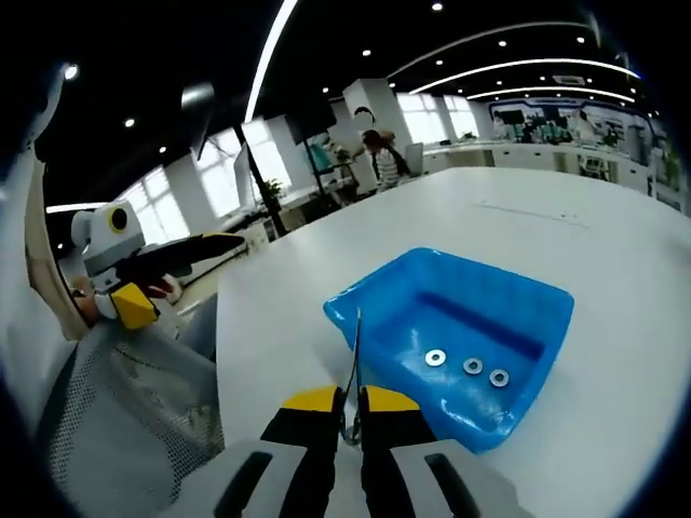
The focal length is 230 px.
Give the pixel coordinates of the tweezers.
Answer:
[355, 357]

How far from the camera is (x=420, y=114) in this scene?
172.78 inches

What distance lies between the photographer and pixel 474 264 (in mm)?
172

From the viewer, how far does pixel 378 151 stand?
189.0 centimetres

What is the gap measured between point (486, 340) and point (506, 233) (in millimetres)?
230

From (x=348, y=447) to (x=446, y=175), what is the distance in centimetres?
102.3

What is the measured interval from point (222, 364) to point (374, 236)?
0.353 meters

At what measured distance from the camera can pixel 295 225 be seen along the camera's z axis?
2.834m

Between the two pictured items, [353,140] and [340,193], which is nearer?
[340,193]

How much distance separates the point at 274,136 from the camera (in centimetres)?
365.1

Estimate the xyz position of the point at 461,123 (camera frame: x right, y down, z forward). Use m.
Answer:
(3.207, -4.347, 4.790)

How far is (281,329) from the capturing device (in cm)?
27.4

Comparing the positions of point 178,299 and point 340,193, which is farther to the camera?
point 178,299

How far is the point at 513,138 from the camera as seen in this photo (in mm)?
3454

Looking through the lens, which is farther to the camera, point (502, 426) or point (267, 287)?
point (267, 287)

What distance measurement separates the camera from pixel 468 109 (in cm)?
464.0

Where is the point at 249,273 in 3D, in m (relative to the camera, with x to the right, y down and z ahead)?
(-0.236, -0.007, 0.509)

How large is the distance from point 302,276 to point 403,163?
6.490 feet
